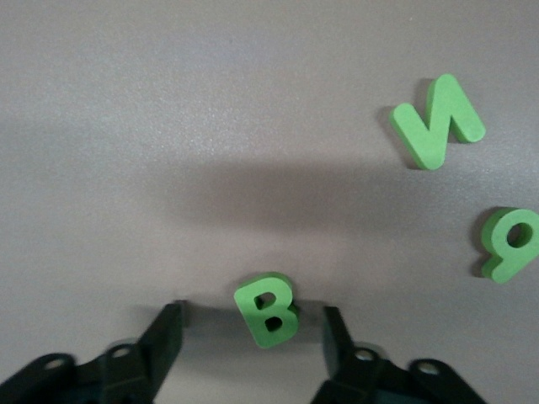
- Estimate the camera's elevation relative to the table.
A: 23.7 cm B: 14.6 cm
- B
